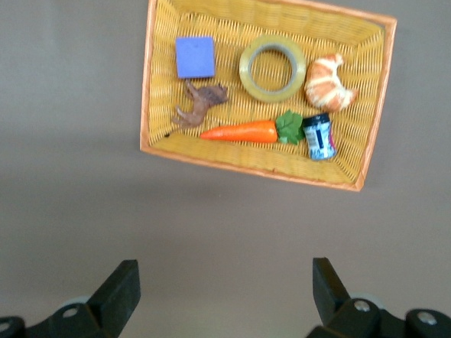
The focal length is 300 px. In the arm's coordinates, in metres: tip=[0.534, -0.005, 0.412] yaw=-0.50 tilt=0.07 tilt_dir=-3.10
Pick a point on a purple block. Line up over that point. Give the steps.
Purple block: at (194, 50)
Going straight down, the gripper lands at: (251, 157)
Error right in the image: about -0.089 m
Error up in the image: about 0.180 m
Image right, in the arm's axes = (cos(yaw), sin(yaw)) = (cos(-0.50), sin(-0.50)) = (0.878, -0.479)
Image up, in the arm's axes = (-sin(yaw), cos(yaw)) = (0.479, 0.878)
Move = error right * image right + error up * image up = -0.089 * (0.878, -0.479) + 0.180 * (0.479, 0.878) = (0.008, 0.201) m
New position = tip + move = (0.534, -0.005) + (0.008, 0.201) = (0.542, 0.196) m
Distance to move = sqrt(0.008^2 + 0.201^2) = 0.201 m
Lined up already (within 0.02 m)? 0.201 >= 0.02, so no
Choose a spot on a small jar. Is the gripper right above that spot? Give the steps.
Small jar: at (316, 127)
Going straight down, the gripper lands at: (251, 157)
Error right in the image: about 0.114 m
Error up in the image: about 0.054 m
Image right, in the arm's axes = (cos(yaw), sin(yaw)) = (cos(-0.50), sin(-0.50)) = (0.878, -0.479)
Image up, in the arm's axes = (-sin(yaw), cos(yaw)) = (0.479, 0.878)
Move = error right * image right + error up * image up = 0.114 * (0.878, -0.479) + 0.054 * (0.479, 0.878) = (0.126, -0.007) m
New position = tip + move = (0.534, -0.005) + (0.126, -0.007) = (0.660, -0.012) m
Distance to move = sqrt(0.126^2 + (-0.007)^2) = 0.126 m
Lined up (within 0.02 m)? 0.126 >= 0.02, so no
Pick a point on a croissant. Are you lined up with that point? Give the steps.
Croissant: at (326, 93)
Going straight down, the gripper lands at: (251, 157)
Error right in the image: about 0.128 m
Error up in the image: about 0.111 m
Image right, in the arm's axes = (cos(yaw), sin(yaw)) = (cos(-0.50), sin(-0.50)) = (0.878, -0.479)
Image up, in the arm's axes = (-sin(yaw), cos(yaw)) = (0.479, 0.878)
Move = error right * image right + error up * image up = 0.128 * (0.878, -0.479) + 0.111 * (0.479, 0.878) = (0.166, 0.036) m
New position = tip + move = (0.534, -0.005) + (0.166, 0.036) = (0.700, 0.031) m
Distance to move = sqrt(0.166^2 + 0.036^2) = 0.170 m
Lined up (within 0.02 m)? 0.170 >= 0.02, so no
